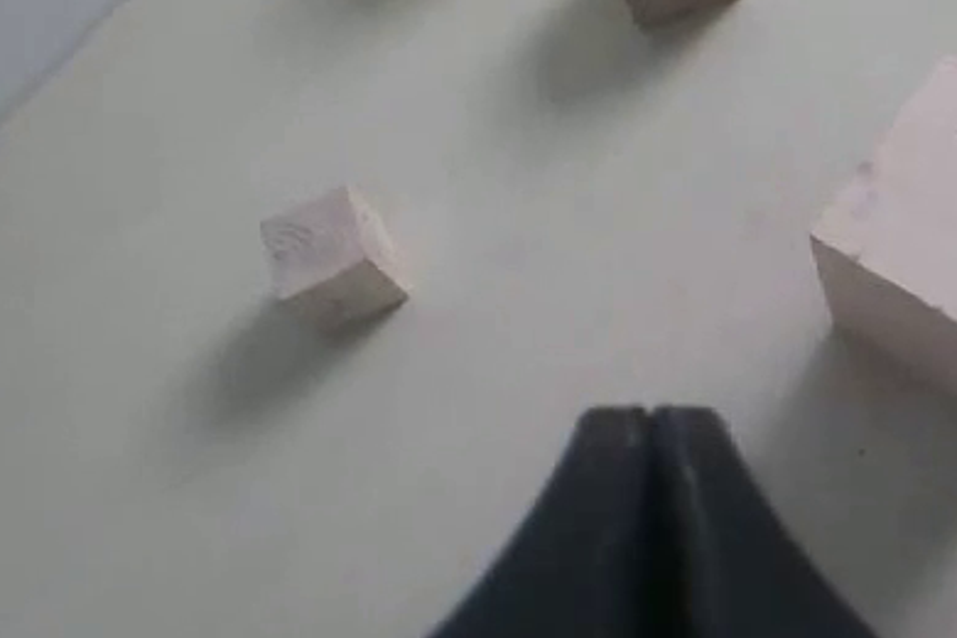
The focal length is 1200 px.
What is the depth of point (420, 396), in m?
0.478
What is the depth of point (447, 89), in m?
0.549
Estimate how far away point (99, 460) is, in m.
0.500
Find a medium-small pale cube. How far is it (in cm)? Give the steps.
Position in the image: (334, 256)
Edges: (309, 201), (352, 321)
Apparent size = √((352 - 309)² + (321 - 201)²) = 127 px
Real size ≈ 5.2 cm
Depth = focal length · real size / apparent size = 1200 · 5.2 / 127 = 49.1 cm
